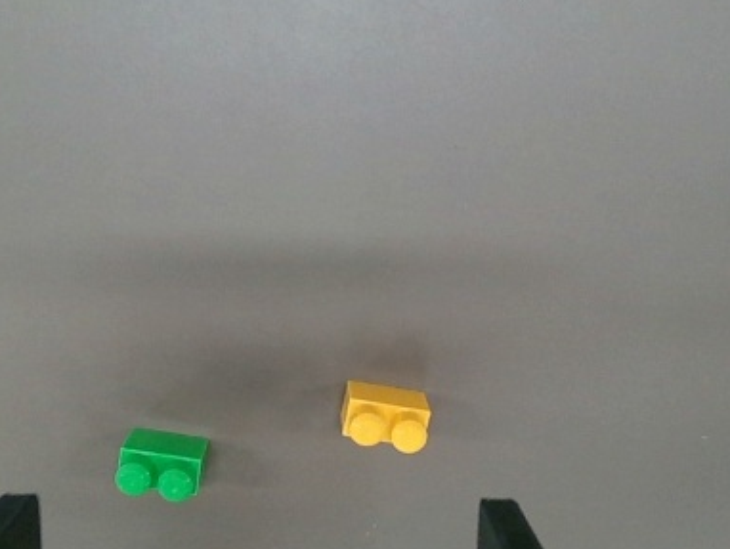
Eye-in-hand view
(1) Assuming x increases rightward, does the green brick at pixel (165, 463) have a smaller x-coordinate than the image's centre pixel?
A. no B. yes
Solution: B
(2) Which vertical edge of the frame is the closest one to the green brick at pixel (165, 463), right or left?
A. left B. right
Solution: A
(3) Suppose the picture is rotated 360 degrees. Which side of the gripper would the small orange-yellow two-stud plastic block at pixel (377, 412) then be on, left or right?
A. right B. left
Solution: A
